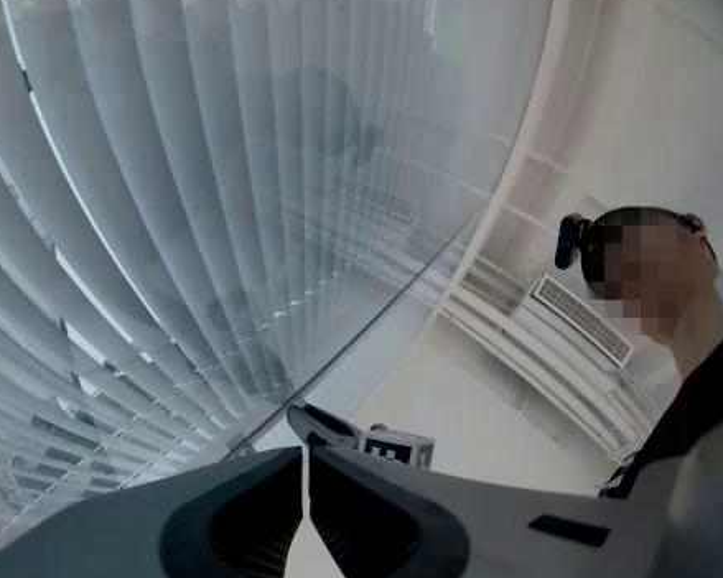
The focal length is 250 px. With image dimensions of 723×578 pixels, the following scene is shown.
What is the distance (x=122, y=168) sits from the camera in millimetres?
68

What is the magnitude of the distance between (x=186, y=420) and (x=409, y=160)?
1.127 feet

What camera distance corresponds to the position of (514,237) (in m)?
1.85

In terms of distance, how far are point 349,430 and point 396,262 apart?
26.3 cm

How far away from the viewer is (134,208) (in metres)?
0.08

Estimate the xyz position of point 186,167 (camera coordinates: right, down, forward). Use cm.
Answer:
(-7.5, -5.9, 9.2)

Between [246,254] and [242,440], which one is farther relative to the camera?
[242,440]

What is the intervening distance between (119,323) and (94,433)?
0.10 m

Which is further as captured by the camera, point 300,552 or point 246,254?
point 300,552

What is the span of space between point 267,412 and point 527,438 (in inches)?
83.52

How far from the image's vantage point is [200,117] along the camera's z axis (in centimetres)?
8.6

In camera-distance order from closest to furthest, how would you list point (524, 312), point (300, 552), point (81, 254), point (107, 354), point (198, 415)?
point (81, 254) → point (107, 354) → point (198, 415) → point (300, 552) → point (524, 312)

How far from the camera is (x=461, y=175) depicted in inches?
18.32

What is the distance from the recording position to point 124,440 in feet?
0.36

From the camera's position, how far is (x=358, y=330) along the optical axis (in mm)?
420

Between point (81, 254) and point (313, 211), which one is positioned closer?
point (81, 254)

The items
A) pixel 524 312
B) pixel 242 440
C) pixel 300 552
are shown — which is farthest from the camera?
pixel 524 312

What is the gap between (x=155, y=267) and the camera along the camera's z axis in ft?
0.32

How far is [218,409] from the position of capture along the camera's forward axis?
197 mm

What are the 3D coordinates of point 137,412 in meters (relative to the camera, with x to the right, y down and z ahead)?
(-0.157, 0.085, 0.117)

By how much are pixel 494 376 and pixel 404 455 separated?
77.83 inches

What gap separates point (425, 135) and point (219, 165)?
24.2cm

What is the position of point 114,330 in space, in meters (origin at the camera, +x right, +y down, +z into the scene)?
(-0.126, 0.017, 0.088)
